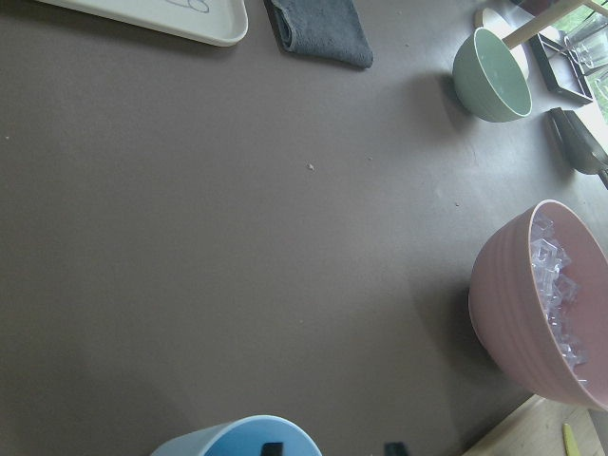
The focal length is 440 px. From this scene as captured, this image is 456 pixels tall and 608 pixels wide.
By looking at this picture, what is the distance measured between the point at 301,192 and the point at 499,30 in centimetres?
62.0

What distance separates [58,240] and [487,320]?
1.148 feet

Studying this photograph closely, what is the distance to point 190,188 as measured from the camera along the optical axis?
11.85 inches

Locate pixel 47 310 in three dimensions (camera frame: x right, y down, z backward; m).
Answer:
(-0.132, 0.041, -0.226)

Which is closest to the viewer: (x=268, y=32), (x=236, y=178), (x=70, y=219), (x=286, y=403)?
(x=70, y=219)

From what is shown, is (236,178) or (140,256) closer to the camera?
(140,256)

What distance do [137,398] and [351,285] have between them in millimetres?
187

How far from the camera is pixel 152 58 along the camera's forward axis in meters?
0.32

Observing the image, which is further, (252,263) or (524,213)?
(524,213)

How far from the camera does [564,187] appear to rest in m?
0.75

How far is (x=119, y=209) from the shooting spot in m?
0.27

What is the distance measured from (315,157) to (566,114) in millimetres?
646

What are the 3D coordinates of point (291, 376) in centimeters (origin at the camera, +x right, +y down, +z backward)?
(-0.9, 10.0, -30.2)

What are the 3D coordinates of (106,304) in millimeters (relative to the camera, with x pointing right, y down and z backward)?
(-109, 41, -245)

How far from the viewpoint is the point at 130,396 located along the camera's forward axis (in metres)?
0.24

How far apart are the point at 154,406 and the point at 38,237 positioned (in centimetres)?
11.1

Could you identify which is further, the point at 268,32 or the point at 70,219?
the point at 268,32

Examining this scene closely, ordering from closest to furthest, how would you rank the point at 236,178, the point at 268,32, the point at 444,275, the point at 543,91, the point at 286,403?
the point at 286,403, the point at 236,178, the point at 268,32, the point at 444,275, the point at 543,91

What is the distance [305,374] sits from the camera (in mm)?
309

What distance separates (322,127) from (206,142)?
0.13 meters

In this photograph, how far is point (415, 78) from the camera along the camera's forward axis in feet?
1.80

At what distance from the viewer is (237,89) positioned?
358 mm

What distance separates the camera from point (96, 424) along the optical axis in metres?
0.22
